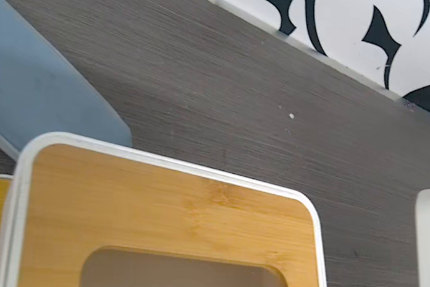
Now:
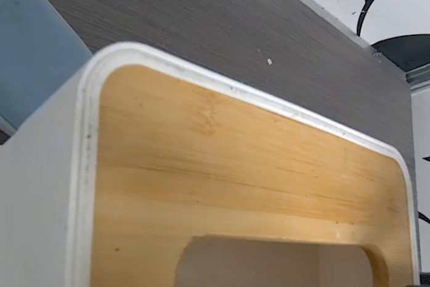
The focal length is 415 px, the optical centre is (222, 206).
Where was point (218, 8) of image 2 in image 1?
[238, 73]
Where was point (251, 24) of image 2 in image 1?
[272, 85]
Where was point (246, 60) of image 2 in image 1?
[268, 116]
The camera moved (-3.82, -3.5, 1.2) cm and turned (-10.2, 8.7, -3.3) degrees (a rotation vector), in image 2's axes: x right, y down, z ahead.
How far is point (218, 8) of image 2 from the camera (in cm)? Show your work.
Match in image 1: (238, 73)
Lens distortion: small, but non-square pixels can throw off triangulation
Estimated depth ≈ 44.9 cm
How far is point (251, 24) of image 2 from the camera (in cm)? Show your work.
Match in image 1: (272, 85)
Lens distortion: small, but non-square pixels can throw off triangulation
Estimated depth ≈ 48.5 cm
